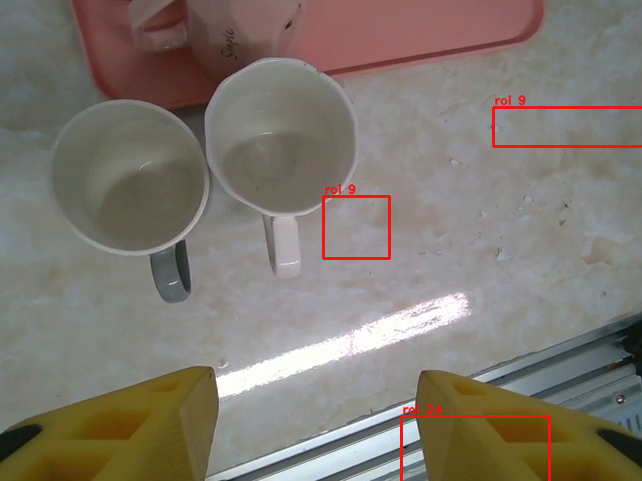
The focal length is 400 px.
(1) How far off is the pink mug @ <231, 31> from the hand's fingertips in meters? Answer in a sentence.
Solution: The separation between the fingertips and the pink mug @ <231, 31> measures 0.211m.
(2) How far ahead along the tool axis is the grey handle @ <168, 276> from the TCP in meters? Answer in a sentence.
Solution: The fingertips would come level with the grey handle @ <168, 276> after a forward move of 0.125m.
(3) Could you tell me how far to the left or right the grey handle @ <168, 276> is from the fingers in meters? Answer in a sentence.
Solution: To line the gripper up with the grey handle @ <168, 276>, it needs to move 0.086m to the left.
